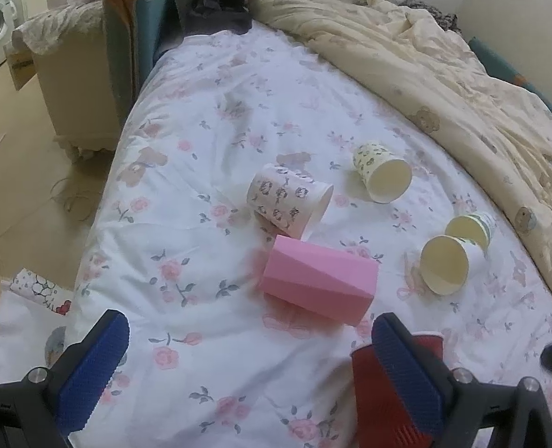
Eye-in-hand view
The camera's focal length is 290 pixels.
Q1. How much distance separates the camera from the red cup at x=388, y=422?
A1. 16.4 cm

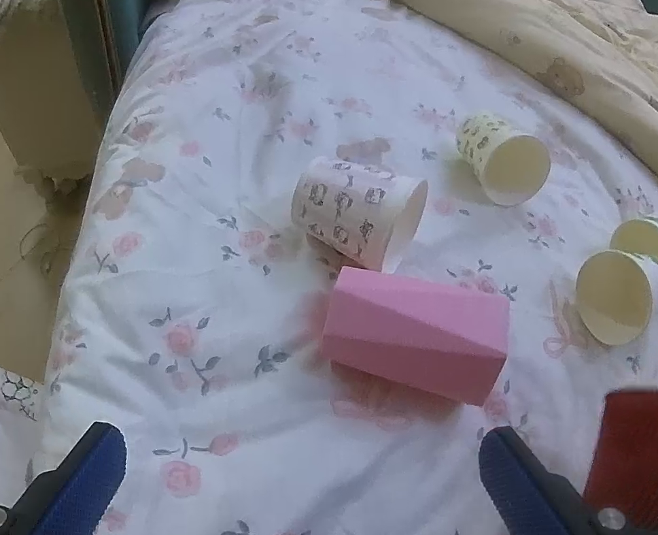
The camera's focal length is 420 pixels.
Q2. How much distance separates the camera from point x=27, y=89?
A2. 59.2 cm

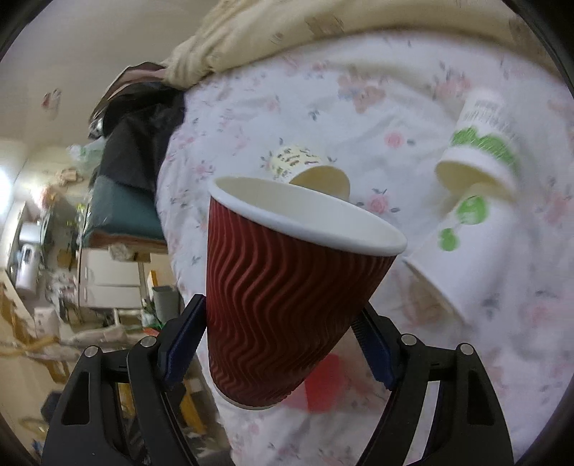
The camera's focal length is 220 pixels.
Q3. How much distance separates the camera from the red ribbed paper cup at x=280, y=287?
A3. 6.6 cm

